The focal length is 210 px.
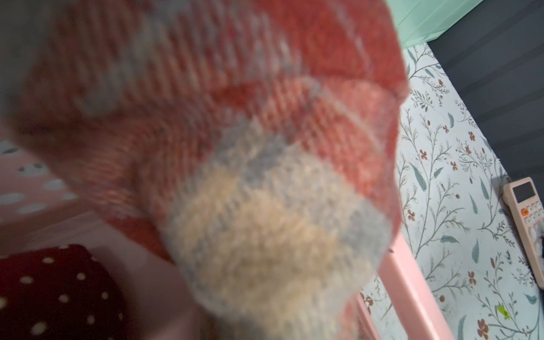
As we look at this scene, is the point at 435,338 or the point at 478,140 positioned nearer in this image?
the point at 435,338

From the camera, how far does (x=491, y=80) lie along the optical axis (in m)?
0.359

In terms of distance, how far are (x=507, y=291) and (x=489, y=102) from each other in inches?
11.23

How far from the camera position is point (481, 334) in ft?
0.706

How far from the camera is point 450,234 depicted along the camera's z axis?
243 mm

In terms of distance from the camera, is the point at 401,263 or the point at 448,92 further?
the point at 448,92

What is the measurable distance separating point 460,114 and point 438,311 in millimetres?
356

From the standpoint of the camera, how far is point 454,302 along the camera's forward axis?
0.213 metres

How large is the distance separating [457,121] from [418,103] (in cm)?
8.8

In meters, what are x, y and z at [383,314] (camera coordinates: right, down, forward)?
(0.093, 0.113, 0.175)

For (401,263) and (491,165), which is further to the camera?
(491,165)

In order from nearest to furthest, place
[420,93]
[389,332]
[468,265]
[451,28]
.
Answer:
[389,332] < [468,265] < [420,93] < [451,28]

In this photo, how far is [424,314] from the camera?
0.320ft

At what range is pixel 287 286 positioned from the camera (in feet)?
0.144

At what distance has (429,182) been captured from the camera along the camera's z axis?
256mm

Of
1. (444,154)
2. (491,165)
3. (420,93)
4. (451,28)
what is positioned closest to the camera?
(444,154)

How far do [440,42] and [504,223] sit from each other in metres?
0.299

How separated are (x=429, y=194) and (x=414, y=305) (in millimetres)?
194

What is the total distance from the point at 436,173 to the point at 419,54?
0.637ft

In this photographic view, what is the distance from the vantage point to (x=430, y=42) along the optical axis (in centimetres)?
39.6

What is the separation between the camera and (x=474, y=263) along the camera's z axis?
0.802 feet

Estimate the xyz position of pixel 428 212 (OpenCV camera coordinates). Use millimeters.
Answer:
(176, 45, 239)

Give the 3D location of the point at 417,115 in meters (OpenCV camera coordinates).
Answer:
(0.196, -0.068, 0.289)
